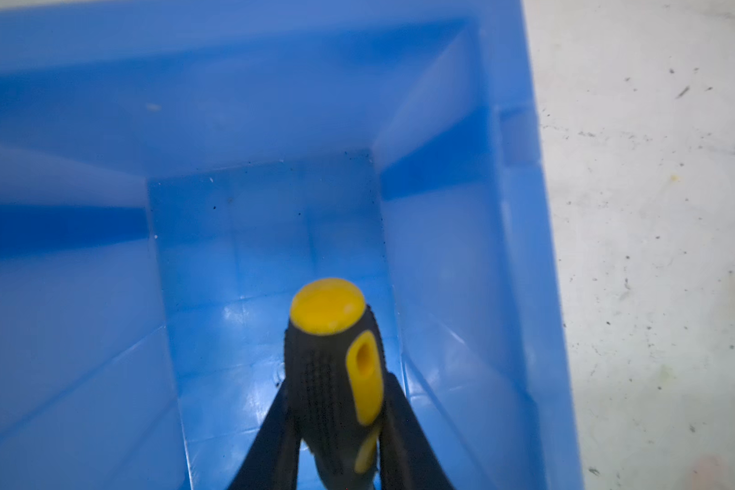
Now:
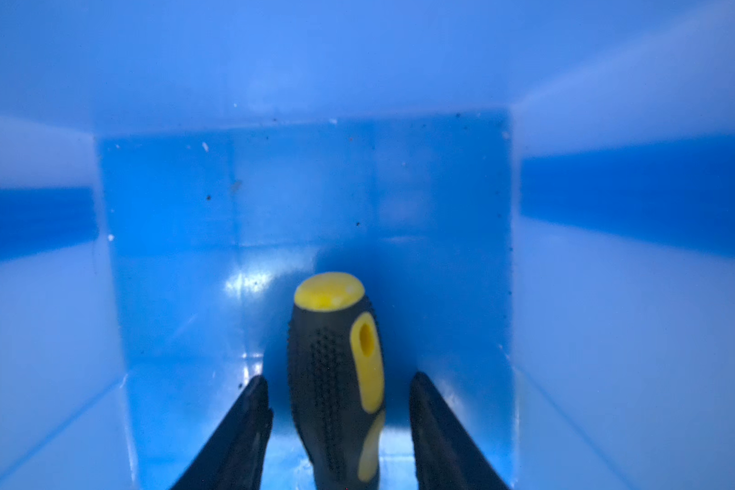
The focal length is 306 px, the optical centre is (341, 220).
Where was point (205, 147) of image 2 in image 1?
[212, 180]
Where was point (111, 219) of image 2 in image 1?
[154, 226]
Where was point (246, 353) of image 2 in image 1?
[240, 297]
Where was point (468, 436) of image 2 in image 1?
on the gripper
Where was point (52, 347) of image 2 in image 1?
[133, 293]
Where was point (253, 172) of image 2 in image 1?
[238, 192]
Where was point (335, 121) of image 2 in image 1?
[281, 161]
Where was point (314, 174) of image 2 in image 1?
[272, 190]
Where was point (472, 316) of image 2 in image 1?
[365, 259]
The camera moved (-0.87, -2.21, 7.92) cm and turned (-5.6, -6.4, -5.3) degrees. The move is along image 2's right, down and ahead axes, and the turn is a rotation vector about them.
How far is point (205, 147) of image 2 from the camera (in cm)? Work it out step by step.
Same point in image 1: (212, 180)
Lens distortion: small
With the camera's turn undone = (212, 180) rotated by (5.6, 6.4, 5.3) degrees = (254, 141)
Parallax in x = 254 − 205 = 49 px
Pixels from centre = 254 − 341 = -87 px
Depth = (focal length × move right − pixels from centre × move ahead) / parallax = (306 × (-0.87) − (-87) × 7.92) / 49 = (-266.22 − (-689.04)) / 49 = 422.82 / 49 = 8.6 cm
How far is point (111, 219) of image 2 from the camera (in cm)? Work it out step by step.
Same point in image 1: (154, 226)
Lens distortion: small
With the camera's turn undone = (154, 226) rotated by (5.6, 6.4, 5.3) degrees = (199, 182)
Parallax in x = 199 − 111 = 88 px
Pixels from centre = 199 − 341 = -142 px
Depth = (focal length × move right − pixels from centre × move ahead) / parallax = (306 × (-0.87) − (-142) × 7.92) / 88 = (-266.22 − (-1124.64)) / 88 = 858.42 / 88 = 9.8 cm
